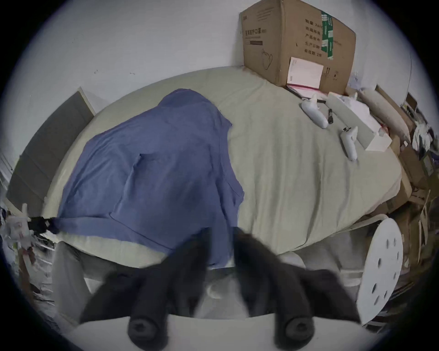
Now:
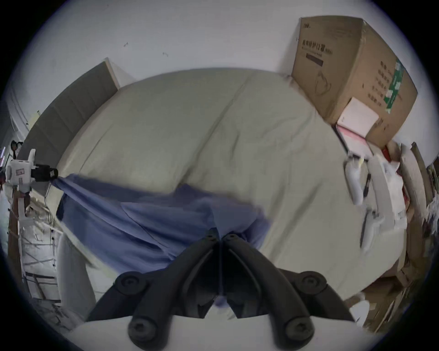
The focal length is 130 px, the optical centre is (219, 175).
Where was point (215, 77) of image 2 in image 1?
[178, 80]
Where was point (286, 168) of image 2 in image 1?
[245, 113]
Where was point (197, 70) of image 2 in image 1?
[161, 80]
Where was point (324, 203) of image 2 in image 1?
[289, 127]
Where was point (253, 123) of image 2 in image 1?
[213, 97]
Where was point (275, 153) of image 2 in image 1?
[234, 107]
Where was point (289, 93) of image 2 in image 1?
[241, 75]
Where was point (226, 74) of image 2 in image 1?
[186, 77]
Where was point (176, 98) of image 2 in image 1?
[148, 101]
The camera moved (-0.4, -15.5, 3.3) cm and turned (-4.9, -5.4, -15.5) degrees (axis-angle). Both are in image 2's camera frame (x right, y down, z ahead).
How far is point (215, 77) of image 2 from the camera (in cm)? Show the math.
In image 1: (178, 80)
Lens distortion: too large to triangulate
Depth ≈ 57.6 cm
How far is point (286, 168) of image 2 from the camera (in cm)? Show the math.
In image 1: (245, 113)
Lens distortion: too large to triangulate
Depth ≈ 27.5 cm
